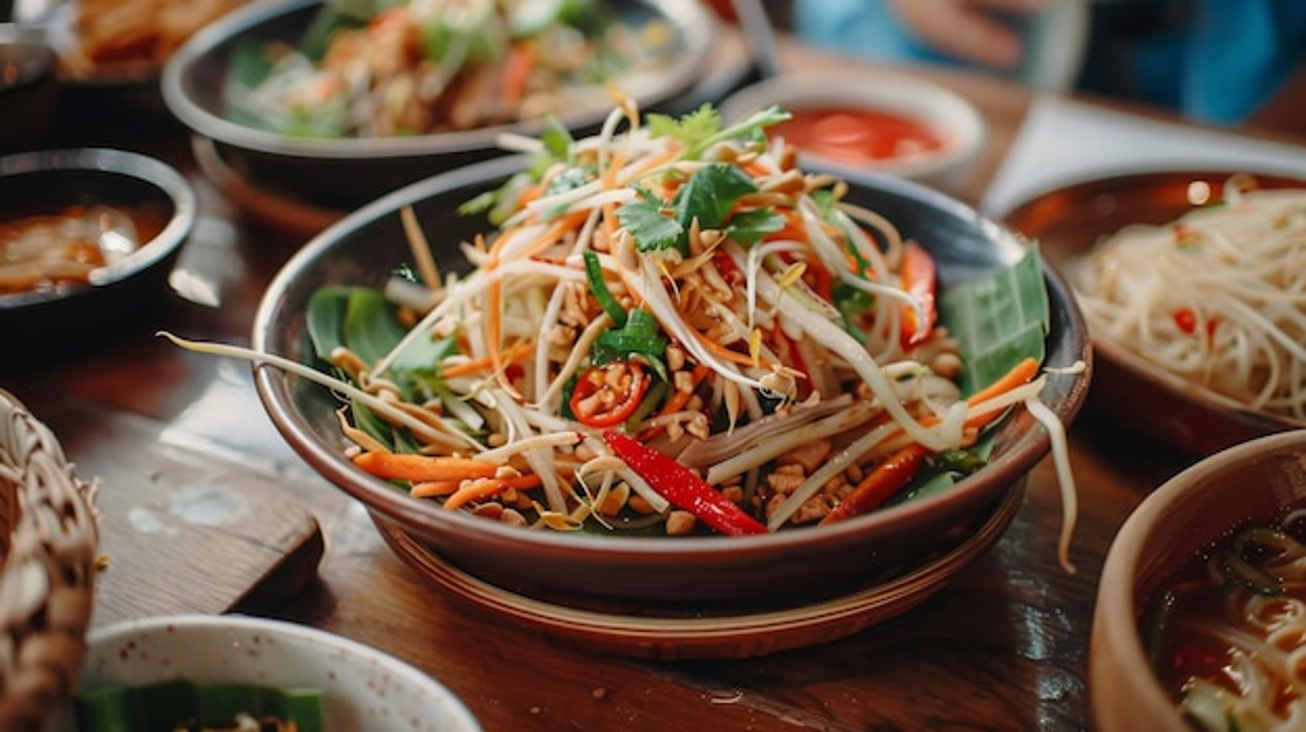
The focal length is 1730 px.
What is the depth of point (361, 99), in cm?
75.6
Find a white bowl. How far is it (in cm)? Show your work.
Pixel: (879, 99)
Edge pixels: (731, 94), (983, 142)
Apparent span = sqrt((983 - 731)**2 + (142 - 94)**2) = 257 px
Actual span ~ 11.5 cm
Distance = focal length * actual span / apparent span = 1730 * 11.5 / 257 = 77.4 cm
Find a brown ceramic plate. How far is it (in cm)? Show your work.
Pixel: (718, 618)
Edge pixels: (405, 562), (1000, 537)
Apparent span = sqrt((1000 - 405)**2 + (562 - 537)**2) = 596 px
Actual span ~ 15.8 cm
Distance = focal length * actual span / apparent span = 1730 * 15.8 / 596 = 45.9 cm
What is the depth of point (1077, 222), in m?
0.65
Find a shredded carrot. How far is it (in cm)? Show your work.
Pixel: (422, 466)
Edge pixels: (355, 464), (497, 470)
Apparent span = sqrt((497 - 355)**2 + (470 - 464)**2) = 142 px
Actual span ~ 4.0 cm
Distance = focal length * actual span / apparent span = 1730 * 4.0 / 142 = 48.7 cm
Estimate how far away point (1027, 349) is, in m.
0.51
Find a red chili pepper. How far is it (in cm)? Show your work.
Pixel: (683, 486)
Edge pixels: (603, 434), (764, 532)
Apparent span = sqrt((764 - 603)**2 + (532 - 434)**2) = 188 px
Actual span ~ 5.2 cm
Distance = focal length * actual span / apparent span = 1730 * 5.2 / 188 = 47.9 cm
